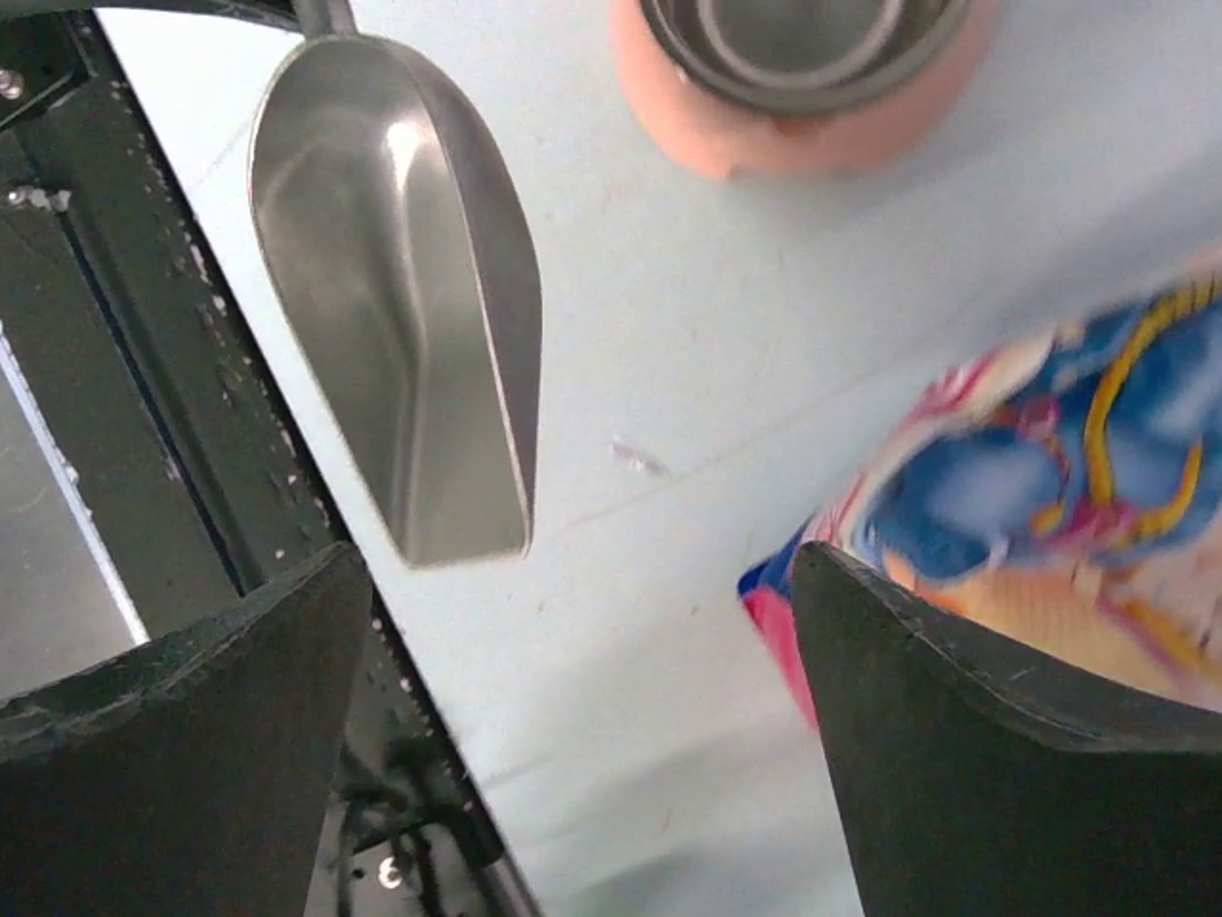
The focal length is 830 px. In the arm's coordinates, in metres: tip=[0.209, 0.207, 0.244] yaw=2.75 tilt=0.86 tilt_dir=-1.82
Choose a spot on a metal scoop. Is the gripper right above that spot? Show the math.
Metal scoop: pixel (396, 243)
Spot straight below the gripper: (664, 482)
Gap right in the image ≈ -0.071 m
Gap up in the image ≈ 0.081 m
Image right, in the arm's axes = (cos(yaw), sin(yaw)) = (cos(2.75), sin(2.75)) = (-0.924, 0.382)
Image up, in the arm's axes = (-sin(yaw), cos(yaw)) = (-0.382, -0.924)
Move = gap right · image right + gap up · image up = -0.071 · (-0.924, 0.382) + 0.081 · (-0.382, -0.924) = (0.035, -0.102) m
Goal = tip + move = (0.209, 0.207) + (0.035, -0.102) = (0.244, 0.105) m
Distance to move = √(0.035² + (-0.102)²) = 0.108 m
Lined up (within 0.02 m)? 0.108 ≥ 0.02, so no
